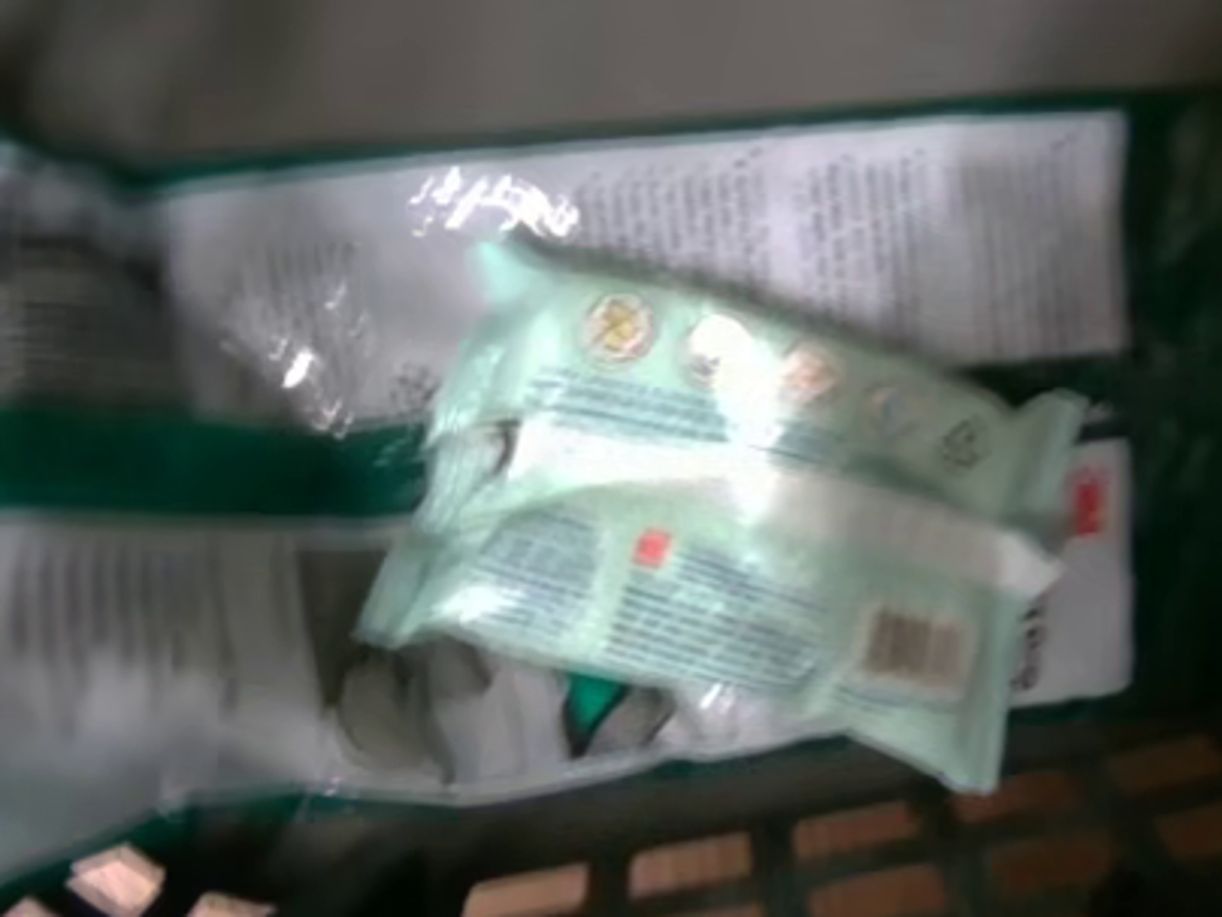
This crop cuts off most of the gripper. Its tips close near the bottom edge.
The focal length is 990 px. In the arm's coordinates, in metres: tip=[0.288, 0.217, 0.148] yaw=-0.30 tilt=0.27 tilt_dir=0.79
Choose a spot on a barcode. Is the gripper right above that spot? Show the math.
Barcode: at (914, 649)
Where the gripper would land: (687, 607)
Error right in the image ~ 0.046 m
Error up in the image ~ -0.010 m
Image right, in the arm's axes = (cos(yaw), sin(yaw)) = (cos(-0.30), sin(-0.30)) = (0.955, -0.296)
Image up, in the arm's axes = (-sin(yaw), cos(yaw)) = (0.296, 0.955)
Move = error right * image right + error up * image up = 0.046 * (0.955, -0.296) + (-0.010) * (0.296, 0.955) = (0.041, -0.023) m
Target = tip + move = (0.288, 0.217) + (0.041, -0.023) = (0.329, 0.194) m
Distance to move = sqrt(0.041**2 + (-0.023)**2) = 0.047 m
Lined up (within 0.02 m)? 0.047 >= 0.02, so no
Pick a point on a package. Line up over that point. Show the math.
Package: at (122, 352)
Where the gripper would land: (687, 607)
Error right in the image ~ -0.104 m
Error up in the image ~ 0.047 m
Image right, in the arm's axes = (cos(yaw), sin(yaw)) = (cos(-0.30), sin(-0.30)) = (0.955, -0.296)
Image up, in the arm's axes = (-sin(yaw), cos(yaw)) = (0.296, 0.955)
Move = error right * image right + error up * image up = -0.104 * (0.955, -0.296) + 0.047 * (0.296, 0.955) = (-0.085, 0.076) m
Target = tip + move = (0.288, 0.217) + (-0.085, 0.076) = (0.203, 0.293) m
Distance to move = sqrt((-0.085)**2 + 0.076**2) = 0.114 m
Already lined up (within 0.02 m)? 0.114 >= 0.02, so no
